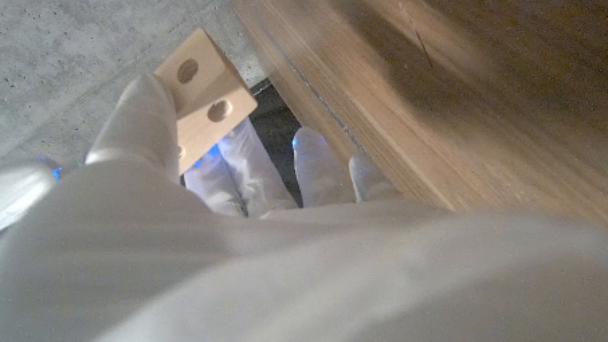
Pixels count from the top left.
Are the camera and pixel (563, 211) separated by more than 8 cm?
yes
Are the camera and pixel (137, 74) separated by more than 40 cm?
yes
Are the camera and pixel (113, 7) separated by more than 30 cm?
yes
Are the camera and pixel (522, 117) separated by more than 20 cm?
no
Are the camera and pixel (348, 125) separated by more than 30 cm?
yes
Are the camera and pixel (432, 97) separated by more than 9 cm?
yes
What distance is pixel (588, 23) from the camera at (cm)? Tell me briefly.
Estimated at 11.0 cm.
